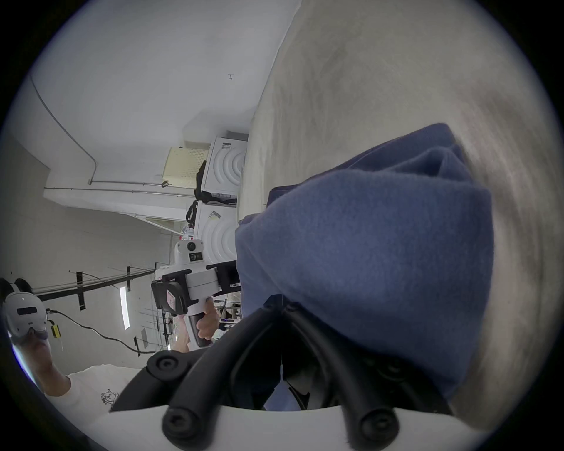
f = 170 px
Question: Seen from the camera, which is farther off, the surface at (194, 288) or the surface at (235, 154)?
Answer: the surface at (235, 154)

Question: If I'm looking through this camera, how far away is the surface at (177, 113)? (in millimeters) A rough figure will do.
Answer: roughly 1086 mm

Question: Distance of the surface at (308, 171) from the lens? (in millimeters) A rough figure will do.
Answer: roughly 149 mm

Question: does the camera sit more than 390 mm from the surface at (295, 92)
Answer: no

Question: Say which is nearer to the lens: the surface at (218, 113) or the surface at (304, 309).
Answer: the surface at (304, 309)

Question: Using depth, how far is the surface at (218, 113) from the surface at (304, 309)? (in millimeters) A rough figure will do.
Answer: roughly 1591 mm

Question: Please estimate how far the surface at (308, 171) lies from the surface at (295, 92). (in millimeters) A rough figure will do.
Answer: roughly 149 mm

